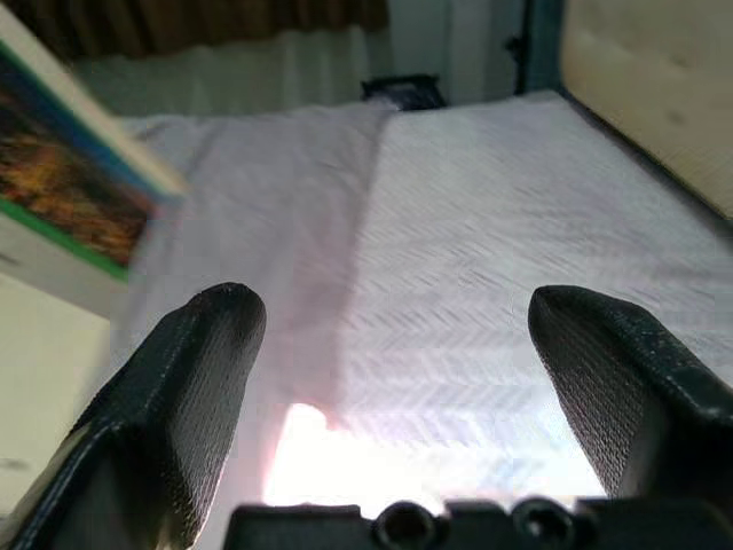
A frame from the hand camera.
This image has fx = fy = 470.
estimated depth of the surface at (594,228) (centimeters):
63.7
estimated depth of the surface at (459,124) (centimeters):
103.2
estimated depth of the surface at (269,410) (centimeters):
41.1
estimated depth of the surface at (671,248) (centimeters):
58.0
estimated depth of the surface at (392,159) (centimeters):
92.0
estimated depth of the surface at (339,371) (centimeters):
47.9
